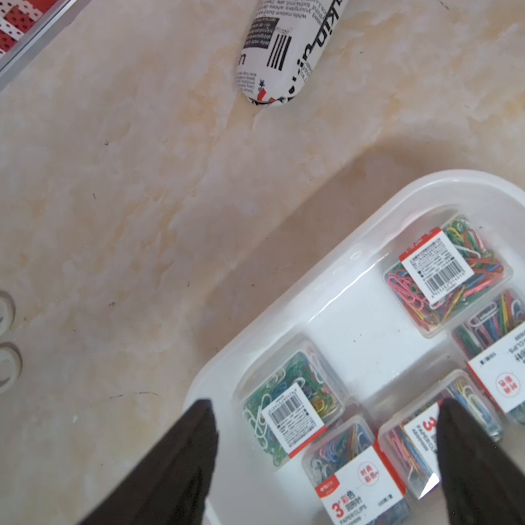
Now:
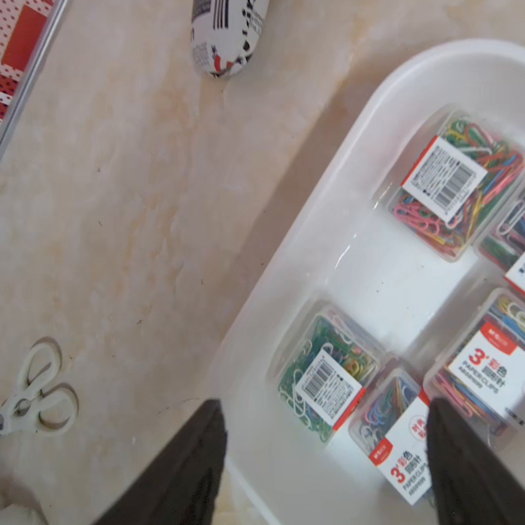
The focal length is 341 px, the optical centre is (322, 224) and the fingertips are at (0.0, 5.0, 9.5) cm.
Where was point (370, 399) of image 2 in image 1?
[327, 437]
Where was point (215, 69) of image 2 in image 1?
[256, 98]
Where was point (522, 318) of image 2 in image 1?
[472, 399]
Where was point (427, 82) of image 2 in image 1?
[446, 189]
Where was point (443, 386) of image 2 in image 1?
[394, 441]
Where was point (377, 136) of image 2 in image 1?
[393, 217]
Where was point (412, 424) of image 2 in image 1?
[361, 468]
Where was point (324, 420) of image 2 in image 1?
[282, 446]
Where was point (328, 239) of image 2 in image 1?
[325, 287]
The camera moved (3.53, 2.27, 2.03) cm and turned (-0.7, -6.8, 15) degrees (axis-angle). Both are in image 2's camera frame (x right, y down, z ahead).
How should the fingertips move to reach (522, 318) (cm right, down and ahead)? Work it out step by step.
Same point in image 1: (472, 399)
Lens distortion: small, but non-square pixels can throw off triangulation
Depth by eye ≈ 17.5 cm
Right of the camera ≈ 10.3 cm
Down from the camera ≈ 4.5 cm
From the fingertips = (right, down, depth) − fingertips = (10.3, 4.5, 17.5) − (0.0, 5.0, 9.5) = (10.3, -0.5, 8.0) cm
Between the fingers? no
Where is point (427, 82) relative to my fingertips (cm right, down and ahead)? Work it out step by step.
Same point in image 1: (446, 189)
Lens distortion: small, but non-square pixels can throw off triangulation
Depth by eye ≈ 16.5 cm
Right of the camera ≈ 5.1 cm
Down from the camera ≈ -6.4 cm
From the fingertips = (right, down, depth) − fingertips = (5.1, -6.4, 16.5) − (0.0, 5.0, 9.5) = (5.1, -11.4, 7.0) cm
Between the fingers? no
